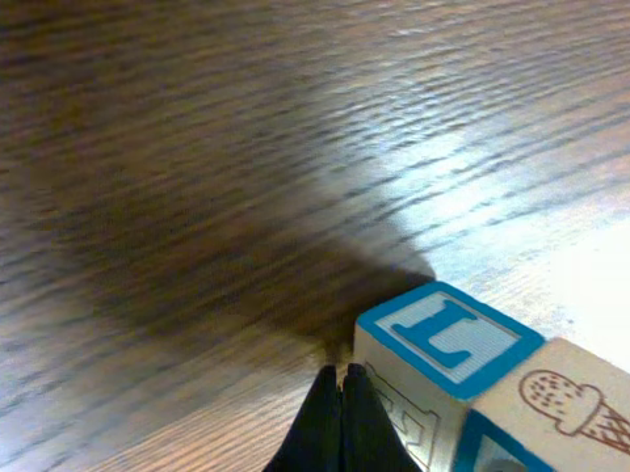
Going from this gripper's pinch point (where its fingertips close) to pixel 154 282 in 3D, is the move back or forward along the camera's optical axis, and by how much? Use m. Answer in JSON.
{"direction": "back", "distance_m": 0.020}

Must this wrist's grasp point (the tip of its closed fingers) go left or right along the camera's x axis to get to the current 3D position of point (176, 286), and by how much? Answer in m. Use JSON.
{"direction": "left", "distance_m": 0.030}

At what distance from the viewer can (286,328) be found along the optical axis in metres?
0.09

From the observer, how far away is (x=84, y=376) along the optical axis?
76mm

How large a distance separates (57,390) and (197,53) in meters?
0.06

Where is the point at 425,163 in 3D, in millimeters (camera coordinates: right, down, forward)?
(24, -16, 92)

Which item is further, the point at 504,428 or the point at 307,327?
the point at 307,327

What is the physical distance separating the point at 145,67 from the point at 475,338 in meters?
0.08

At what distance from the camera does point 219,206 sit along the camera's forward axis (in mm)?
75

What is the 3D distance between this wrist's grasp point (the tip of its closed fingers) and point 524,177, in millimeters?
71

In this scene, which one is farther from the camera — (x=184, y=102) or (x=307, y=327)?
(x=307, y=327)

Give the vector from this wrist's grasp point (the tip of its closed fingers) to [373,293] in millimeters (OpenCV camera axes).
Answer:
(8, -20, 5)

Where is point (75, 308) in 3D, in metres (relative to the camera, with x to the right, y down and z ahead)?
(-0.038, 0.012, 0.071)

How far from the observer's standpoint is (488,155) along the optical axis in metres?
0.10

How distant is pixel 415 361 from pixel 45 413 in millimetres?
67

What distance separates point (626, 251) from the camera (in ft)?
0.51

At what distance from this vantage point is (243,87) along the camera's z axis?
0.226 ft

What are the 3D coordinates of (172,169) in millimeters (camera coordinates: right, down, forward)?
(-22, -10, 69)

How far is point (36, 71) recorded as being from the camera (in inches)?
2.23

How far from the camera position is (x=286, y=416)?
0.10 metres

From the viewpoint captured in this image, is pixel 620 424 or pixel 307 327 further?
pixel 307 327

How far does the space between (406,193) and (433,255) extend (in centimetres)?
2.1

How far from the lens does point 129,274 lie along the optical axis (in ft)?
0.24

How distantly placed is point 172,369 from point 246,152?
4.4 centimetres

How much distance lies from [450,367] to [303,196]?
44mm
